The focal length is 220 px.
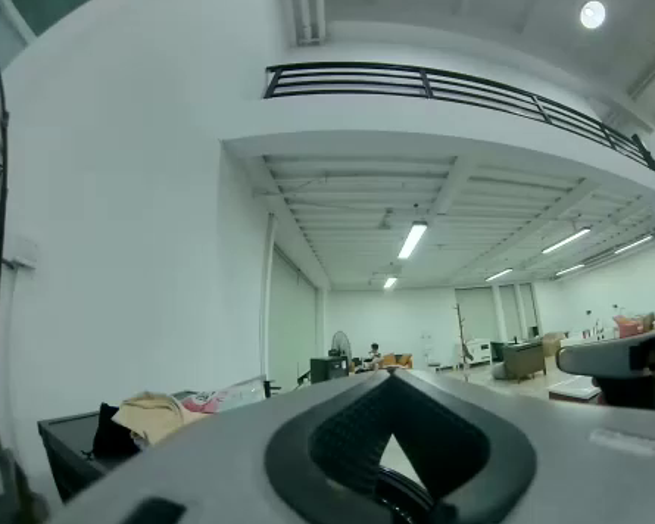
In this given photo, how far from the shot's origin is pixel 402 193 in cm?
239.6

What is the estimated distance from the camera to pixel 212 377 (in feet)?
4.412

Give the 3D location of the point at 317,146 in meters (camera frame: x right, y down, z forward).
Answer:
(-0.102, -0.841, 1.549)

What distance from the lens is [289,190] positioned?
8.208 ft

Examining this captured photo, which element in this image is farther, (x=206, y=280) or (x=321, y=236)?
(x=321, y=236)

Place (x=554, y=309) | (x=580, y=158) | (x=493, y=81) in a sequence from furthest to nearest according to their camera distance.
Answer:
1. (x=554, y=309)
2. (x=493, y=81)
3. (x=580, y=158)

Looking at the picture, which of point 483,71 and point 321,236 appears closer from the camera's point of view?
point 483,71

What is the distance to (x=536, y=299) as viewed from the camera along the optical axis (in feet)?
13.659

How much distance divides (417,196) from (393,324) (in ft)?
12.653

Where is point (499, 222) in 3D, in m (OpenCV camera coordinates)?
(2.689, -0.653, 2.807)

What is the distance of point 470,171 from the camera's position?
1.664 m

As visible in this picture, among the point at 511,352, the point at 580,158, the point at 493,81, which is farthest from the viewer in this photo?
the point at 511,352

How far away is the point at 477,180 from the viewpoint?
1987 millimetres

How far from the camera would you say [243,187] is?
193.4 centimetres

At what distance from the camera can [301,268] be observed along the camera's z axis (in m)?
4.333

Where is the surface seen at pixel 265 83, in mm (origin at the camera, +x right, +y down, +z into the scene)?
(-757, -1891, 2063)

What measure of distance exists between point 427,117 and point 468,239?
2.825m

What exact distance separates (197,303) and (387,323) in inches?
191.62

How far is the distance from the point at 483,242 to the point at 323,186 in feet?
10.492

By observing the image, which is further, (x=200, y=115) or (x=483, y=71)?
(x=483, y=71)

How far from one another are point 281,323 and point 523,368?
4.674 metres

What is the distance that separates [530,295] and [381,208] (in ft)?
17.185

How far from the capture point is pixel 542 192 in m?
1.937
